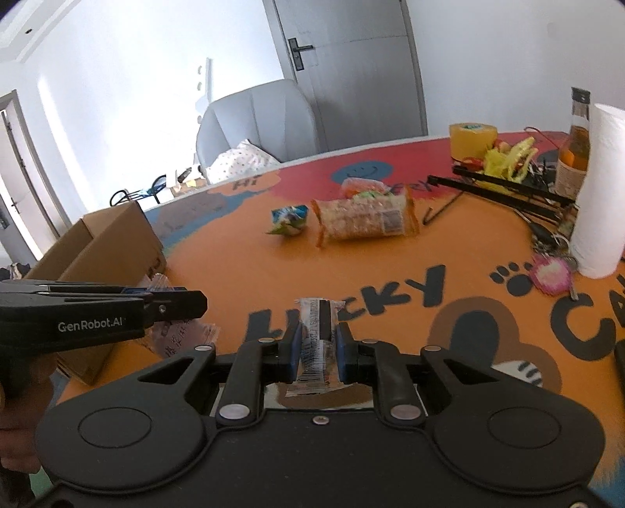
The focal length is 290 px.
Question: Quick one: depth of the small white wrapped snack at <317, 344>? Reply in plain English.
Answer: Close to 13.4 centimeters.

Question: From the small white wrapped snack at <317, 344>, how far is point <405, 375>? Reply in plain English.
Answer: roughly 6.6 centimeters

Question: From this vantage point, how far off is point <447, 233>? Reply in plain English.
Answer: Point <447, 233> sits about 27.9 centimeters away.

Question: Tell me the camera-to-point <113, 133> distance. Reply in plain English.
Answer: Somewhere near 178.2 centimeters.

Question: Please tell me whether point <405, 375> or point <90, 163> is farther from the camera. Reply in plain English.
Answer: Point <90, 163> is deeper.

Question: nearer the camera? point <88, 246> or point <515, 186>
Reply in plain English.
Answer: Point <88, 246>, it seems.

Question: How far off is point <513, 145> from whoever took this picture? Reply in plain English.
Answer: It's 43.3 centimeters away.

